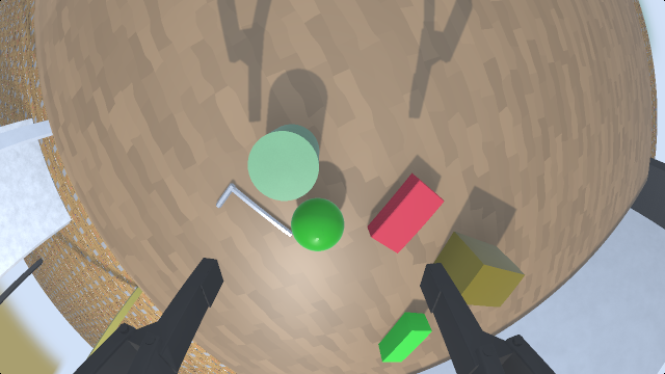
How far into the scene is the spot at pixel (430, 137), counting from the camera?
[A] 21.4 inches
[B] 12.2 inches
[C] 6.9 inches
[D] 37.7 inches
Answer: C
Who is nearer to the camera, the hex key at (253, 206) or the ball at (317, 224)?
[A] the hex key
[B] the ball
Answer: B
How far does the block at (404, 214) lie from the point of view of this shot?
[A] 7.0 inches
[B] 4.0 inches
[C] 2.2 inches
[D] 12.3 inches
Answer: A
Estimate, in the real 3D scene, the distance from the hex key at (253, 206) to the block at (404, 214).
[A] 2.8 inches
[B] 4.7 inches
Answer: B
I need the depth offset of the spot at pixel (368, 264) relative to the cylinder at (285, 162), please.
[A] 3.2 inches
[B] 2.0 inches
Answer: A
